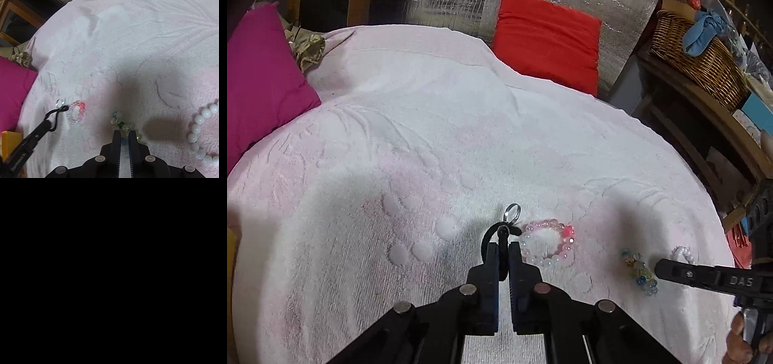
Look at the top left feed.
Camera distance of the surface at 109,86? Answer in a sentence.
It's 0.186 m away.

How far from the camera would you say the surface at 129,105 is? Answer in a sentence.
The camera is 0.154 m from the surface at 129,105.

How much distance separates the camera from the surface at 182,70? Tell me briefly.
Maybe 0.126 m.

